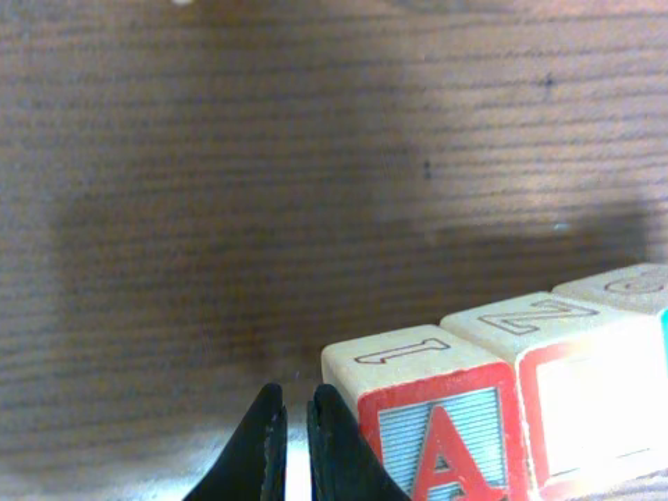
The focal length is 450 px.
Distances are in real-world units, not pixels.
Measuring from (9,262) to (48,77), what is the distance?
0.129 ft

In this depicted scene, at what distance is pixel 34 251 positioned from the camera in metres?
0.089

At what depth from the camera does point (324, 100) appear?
10.2cm

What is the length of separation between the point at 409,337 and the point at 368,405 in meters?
0.028

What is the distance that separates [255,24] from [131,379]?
0.270 feet

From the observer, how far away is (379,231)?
0.107m

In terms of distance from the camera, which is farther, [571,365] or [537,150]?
[537,150]

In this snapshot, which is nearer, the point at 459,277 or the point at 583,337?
the point at 583,337

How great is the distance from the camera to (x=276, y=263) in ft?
0.333

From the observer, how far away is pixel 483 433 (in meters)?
0.080

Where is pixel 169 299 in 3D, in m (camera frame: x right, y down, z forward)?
(-0.036, 0.011, 0.096)

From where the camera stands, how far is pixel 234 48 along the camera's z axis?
0.097 metres

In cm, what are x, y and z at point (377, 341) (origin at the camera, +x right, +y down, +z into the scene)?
(0.9, 2.0, 10.1)

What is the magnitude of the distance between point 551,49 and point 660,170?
1.72 inches

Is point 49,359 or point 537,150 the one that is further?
point 537,150

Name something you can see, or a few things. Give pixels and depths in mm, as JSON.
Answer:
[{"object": "cube", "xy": [437, 426], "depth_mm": 78}]

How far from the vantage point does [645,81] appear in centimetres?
12.2

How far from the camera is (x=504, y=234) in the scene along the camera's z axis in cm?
11.5
